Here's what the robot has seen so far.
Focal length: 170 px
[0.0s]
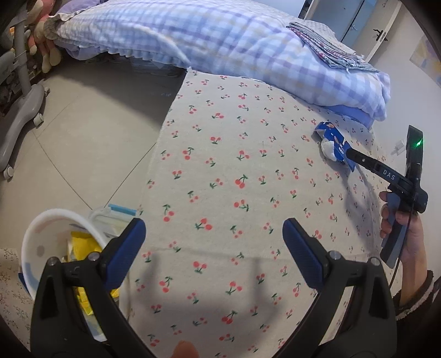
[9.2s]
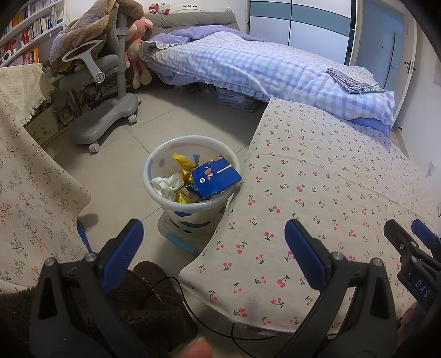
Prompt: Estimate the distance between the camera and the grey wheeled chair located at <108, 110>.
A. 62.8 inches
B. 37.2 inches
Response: B

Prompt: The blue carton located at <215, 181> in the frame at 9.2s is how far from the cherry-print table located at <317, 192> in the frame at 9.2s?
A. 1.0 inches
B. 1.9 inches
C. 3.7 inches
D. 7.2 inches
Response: D

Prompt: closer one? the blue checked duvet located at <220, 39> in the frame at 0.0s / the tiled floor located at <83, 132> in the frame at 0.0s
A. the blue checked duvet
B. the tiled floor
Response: A

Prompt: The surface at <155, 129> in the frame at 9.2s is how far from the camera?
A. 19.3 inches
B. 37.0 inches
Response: B

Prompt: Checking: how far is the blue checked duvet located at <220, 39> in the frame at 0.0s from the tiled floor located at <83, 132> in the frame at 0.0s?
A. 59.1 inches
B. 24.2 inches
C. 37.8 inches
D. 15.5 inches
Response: B

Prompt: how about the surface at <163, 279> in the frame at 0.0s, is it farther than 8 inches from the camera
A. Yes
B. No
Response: B

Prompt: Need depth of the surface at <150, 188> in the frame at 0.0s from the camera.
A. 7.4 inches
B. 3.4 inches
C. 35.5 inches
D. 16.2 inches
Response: A

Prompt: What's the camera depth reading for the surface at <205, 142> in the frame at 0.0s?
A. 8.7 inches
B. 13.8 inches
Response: A

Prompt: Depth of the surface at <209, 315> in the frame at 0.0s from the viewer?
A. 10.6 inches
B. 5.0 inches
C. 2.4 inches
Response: B

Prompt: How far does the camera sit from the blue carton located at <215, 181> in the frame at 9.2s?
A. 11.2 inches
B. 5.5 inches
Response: A

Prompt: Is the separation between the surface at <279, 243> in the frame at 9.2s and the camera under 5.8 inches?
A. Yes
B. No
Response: B

